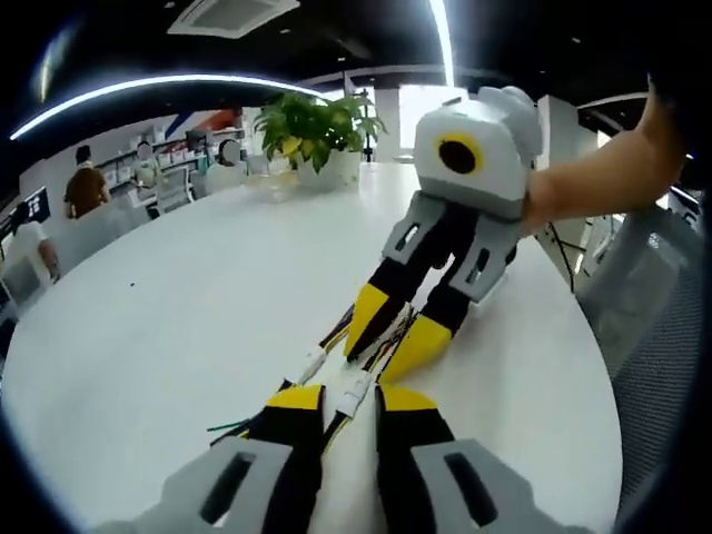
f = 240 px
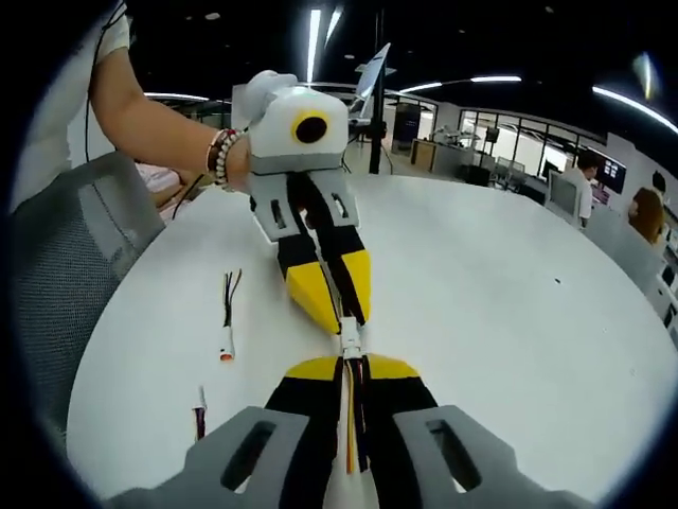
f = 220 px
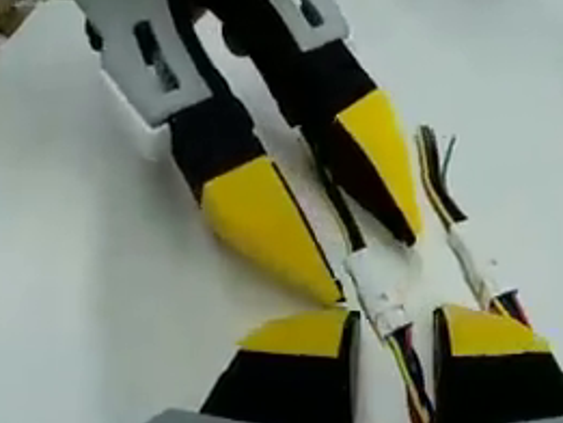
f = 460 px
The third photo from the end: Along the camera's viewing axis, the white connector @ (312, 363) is 14.4 centimeters out.
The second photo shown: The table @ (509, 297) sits 19.9 centimeters from the camera.
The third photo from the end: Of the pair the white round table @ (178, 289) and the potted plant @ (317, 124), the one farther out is the potted plant.
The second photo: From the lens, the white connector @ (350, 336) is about 13.2 centimeters away.
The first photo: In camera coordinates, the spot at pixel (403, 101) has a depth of 424.6 centimeters.
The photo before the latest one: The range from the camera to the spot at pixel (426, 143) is 432.0 centimeters.
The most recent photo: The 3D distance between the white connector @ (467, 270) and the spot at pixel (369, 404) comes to 5.9 centimeters.
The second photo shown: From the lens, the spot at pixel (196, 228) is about 28.2 centimeters away.
